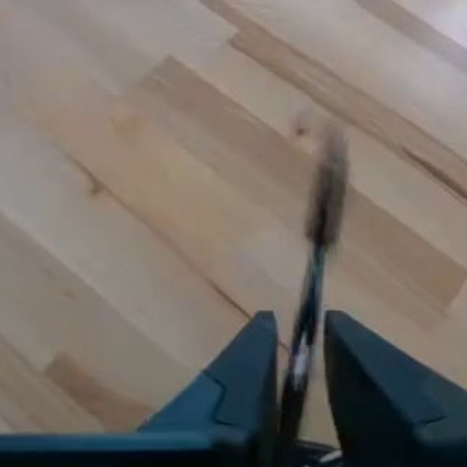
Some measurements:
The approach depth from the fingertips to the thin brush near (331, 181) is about 17cm.
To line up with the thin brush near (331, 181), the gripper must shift right.
